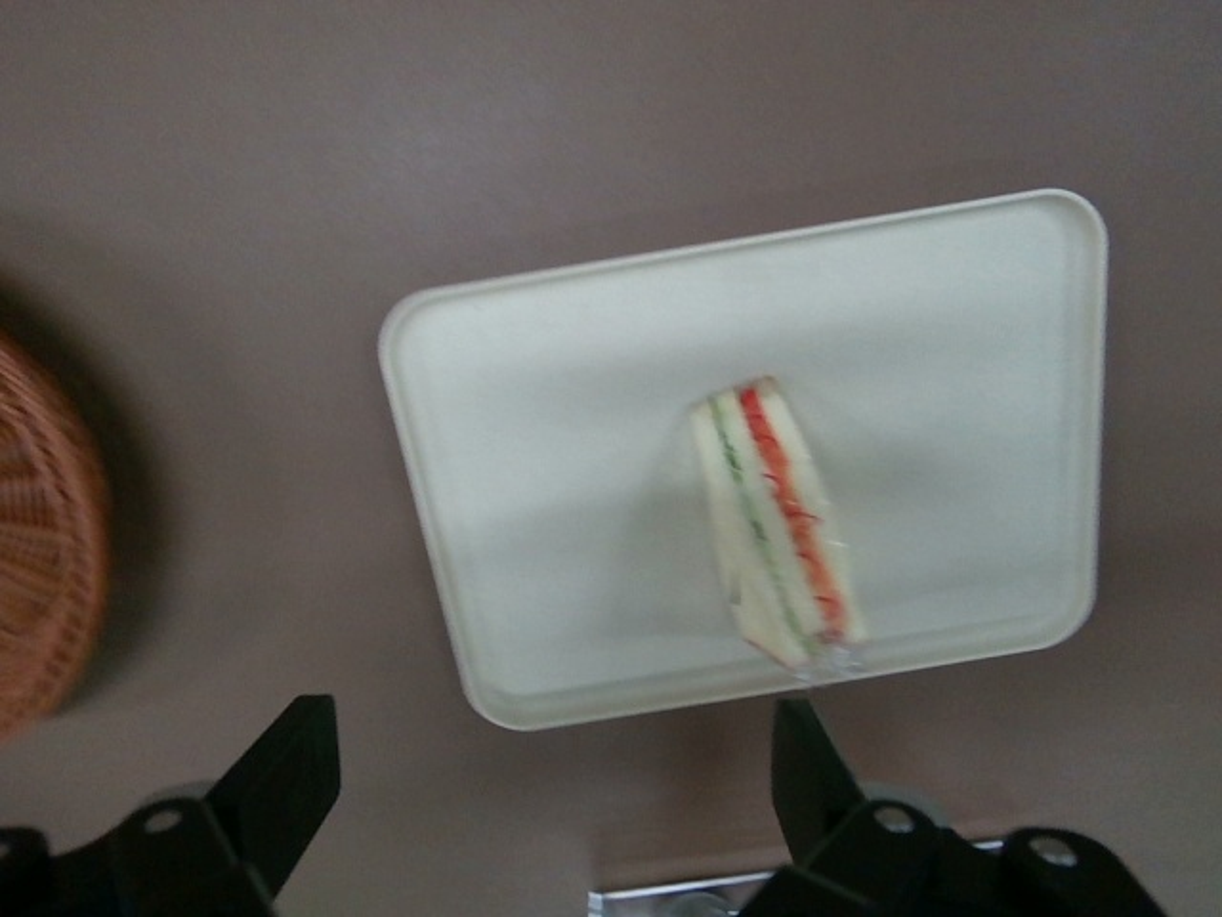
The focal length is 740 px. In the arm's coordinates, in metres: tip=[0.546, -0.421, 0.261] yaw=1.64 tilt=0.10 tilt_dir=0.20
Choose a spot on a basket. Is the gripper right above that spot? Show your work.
Basket: pixel (52, 482)
Spot straight below the gripper: (584, 440)
Offset right in the image ≈ -0.252 m
Offset up in the image ≈ -0.003 m
Image right, in the arm's axes = (cos(yaw), sin(yaw)) = (cos(1.64), sin(1.64)) = (-0.069, 0.998)
Image up, in the arm's axes = (-sin(yaw), cos(yaw)) = (-0.998, -0.069)
Move = offset right * image right + offset up * image up = -0.252 * (-0.069, 0.998) + (-0.003) * (-0.998, -0.069) = (0.020, -0.251) m
Target = tip + move = (0.546, -0.421) + (0.020, -0.251) = (0.566, -0.672) m
Distance to move = sqrt(0.020^2 + (-0.251)^2) = 0.252 m
Lined up (within 0.02 m)? 0.252 >= 0.02, so no
